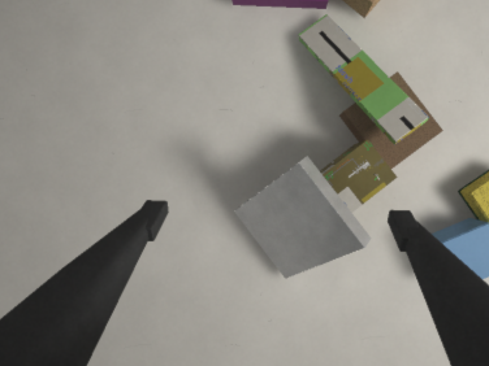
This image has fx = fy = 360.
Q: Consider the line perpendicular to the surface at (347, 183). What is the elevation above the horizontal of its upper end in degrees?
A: About 90 deg.
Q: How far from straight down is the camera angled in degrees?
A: About 6 deg.
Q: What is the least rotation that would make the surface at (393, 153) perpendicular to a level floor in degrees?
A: About 90 deg.
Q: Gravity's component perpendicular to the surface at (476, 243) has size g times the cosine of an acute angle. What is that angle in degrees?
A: About 0 deg.
